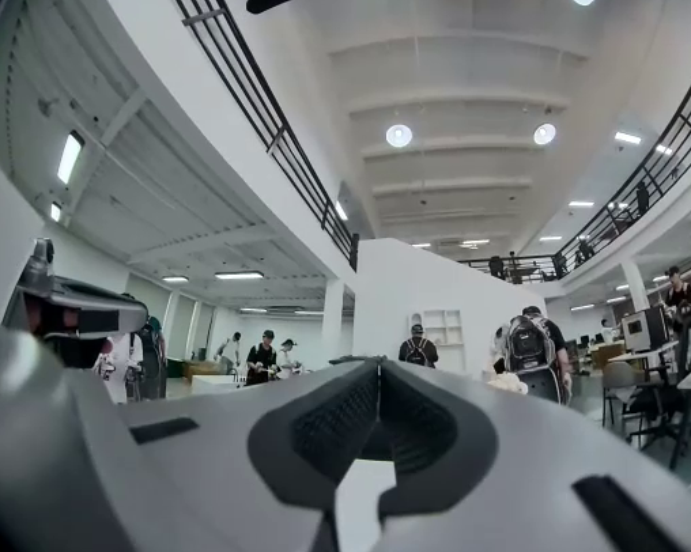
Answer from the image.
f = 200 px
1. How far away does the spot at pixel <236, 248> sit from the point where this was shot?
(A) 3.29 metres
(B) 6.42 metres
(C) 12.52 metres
A
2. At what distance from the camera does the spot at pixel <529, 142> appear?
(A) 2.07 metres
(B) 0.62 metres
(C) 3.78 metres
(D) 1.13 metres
C
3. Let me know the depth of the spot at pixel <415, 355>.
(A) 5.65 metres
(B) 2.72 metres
B
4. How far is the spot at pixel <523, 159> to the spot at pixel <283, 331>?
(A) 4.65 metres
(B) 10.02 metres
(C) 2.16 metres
B
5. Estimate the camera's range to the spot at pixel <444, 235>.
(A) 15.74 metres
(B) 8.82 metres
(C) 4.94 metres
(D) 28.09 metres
B
